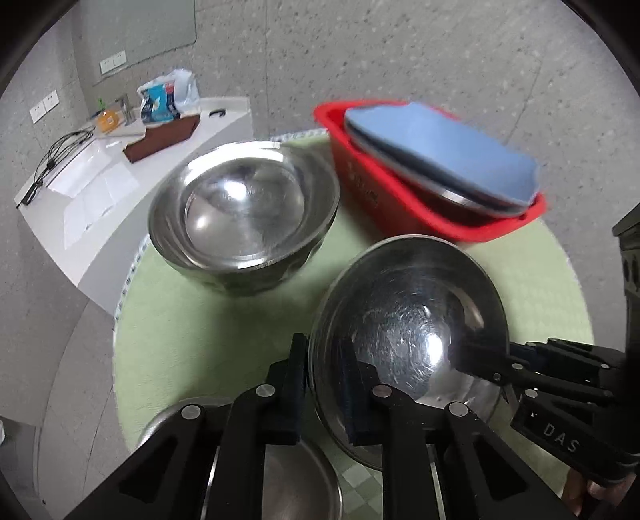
Q: Any idea how far point (267, 161) is from point (291, 390) in cm? Leave out the unit.
A: 20.5
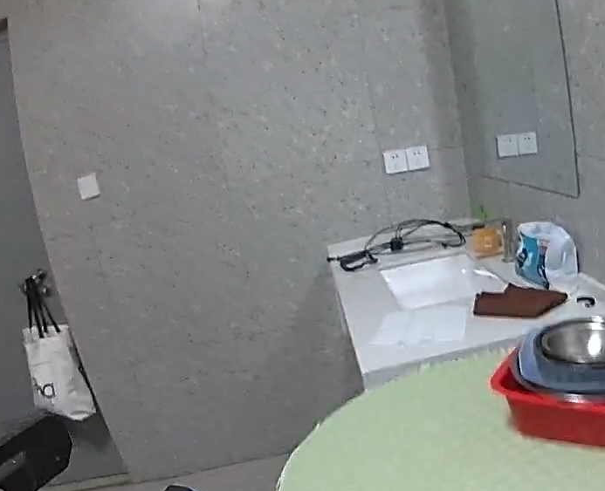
Q: Any idea how far point (404, 128) is from point (122, 94) in cm? Leave out the unit.
A: 112.3
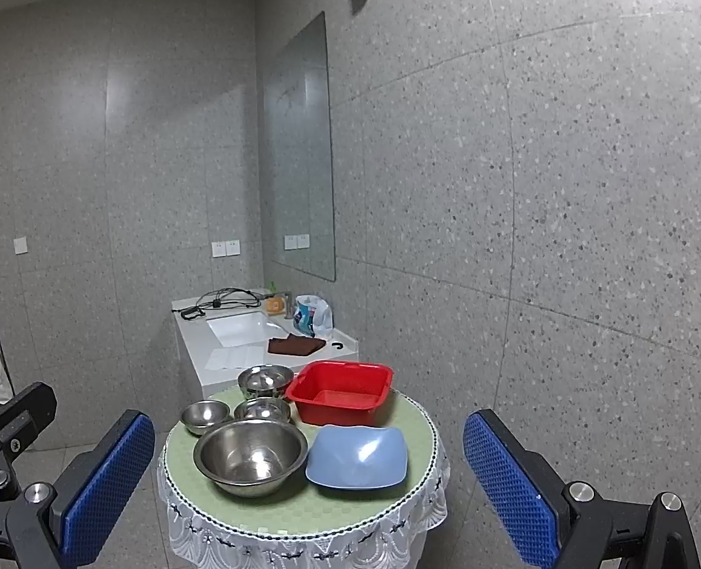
Q: Any idea how far point (139, 272) is from point (340, 490) in cm? Leave out the unit.
A: 183.0
